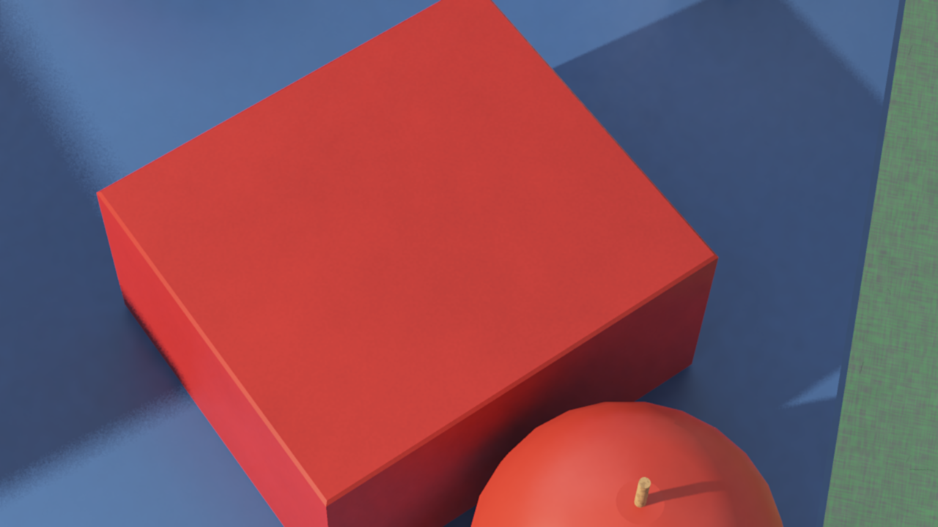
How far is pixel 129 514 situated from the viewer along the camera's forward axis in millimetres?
513

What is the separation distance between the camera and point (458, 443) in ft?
1.56

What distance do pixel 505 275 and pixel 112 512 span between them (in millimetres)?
116

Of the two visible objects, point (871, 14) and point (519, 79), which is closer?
point (519, 79)

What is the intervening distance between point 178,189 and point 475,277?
0.07 metres

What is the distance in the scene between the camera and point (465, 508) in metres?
0.51

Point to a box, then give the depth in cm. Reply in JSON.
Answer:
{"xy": [406, 271], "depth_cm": 48.3}

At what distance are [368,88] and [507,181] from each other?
43 mm

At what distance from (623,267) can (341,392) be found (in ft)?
0.24

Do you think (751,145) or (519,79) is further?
(751,145)

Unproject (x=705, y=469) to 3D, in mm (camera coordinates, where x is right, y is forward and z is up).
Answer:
(51, 453, -45)

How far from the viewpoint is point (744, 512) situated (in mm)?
451

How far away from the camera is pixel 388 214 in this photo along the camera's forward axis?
1.610 feet

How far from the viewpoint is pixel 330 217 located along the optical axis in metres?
0.49

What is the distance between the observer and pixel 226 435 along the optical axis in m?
0.51

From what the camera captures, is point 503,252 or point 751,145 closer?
point 503,252

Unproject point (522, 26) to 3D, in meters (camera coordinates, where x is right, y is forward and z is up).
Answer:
(0.015, 0.588, 0.067)

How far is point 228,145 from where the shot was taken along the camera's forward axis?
499 millimetres
